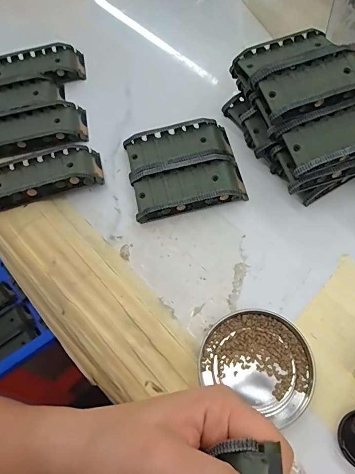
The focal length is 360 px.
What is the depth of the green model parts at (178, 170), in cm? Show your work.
Edges: (129, 181), (234, 157)
True span ≈ 9.8 cm
Span in pixels = √((234 − 129)² + (181 − 157)²) = 108 px
Depth = focal length × true span ÷ span in pixels = 360 × 9.8 ÷ 108 = 32.7 cm
